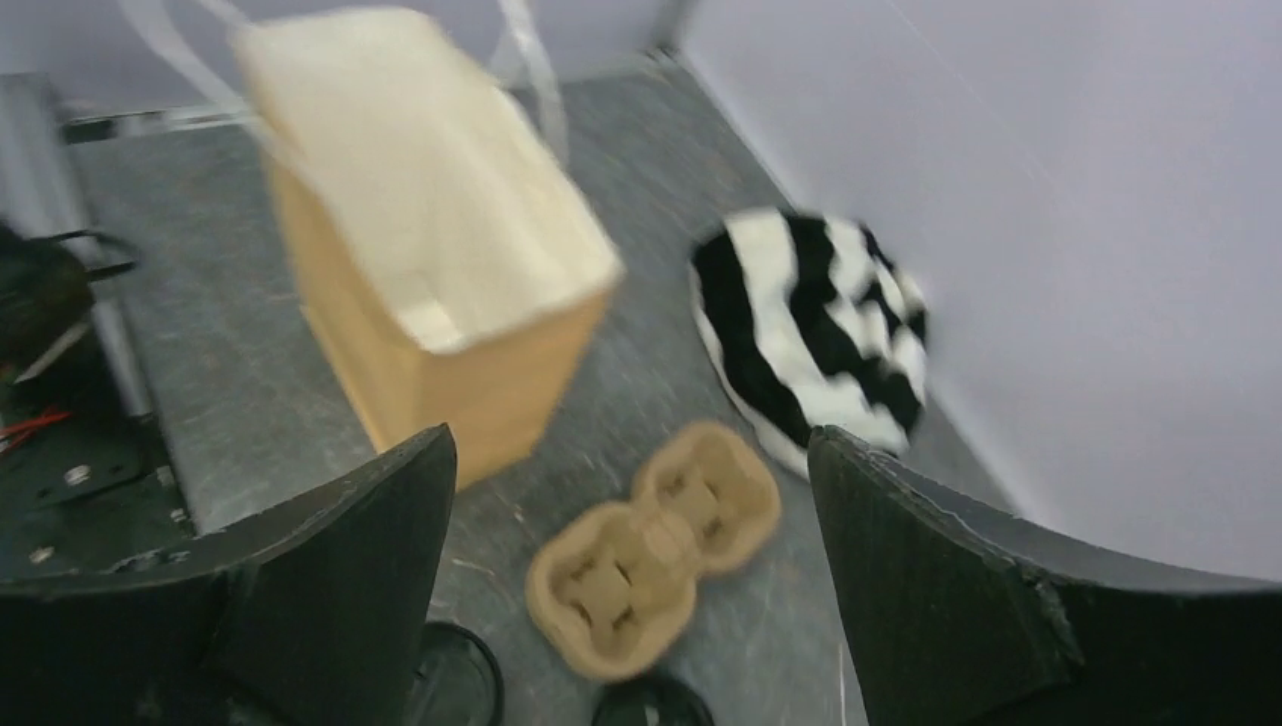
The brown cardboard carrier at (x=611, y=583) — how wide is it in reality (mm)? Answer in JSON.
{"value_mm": 91}

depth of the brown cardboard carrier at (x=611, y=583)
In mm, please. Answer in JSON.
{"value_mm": 494}

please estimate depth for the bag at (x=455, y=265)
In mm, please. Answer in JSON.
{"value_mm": 513}

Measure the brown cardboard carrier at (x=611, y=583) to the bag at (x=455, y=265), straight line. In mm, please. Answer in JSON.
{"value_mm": 273}

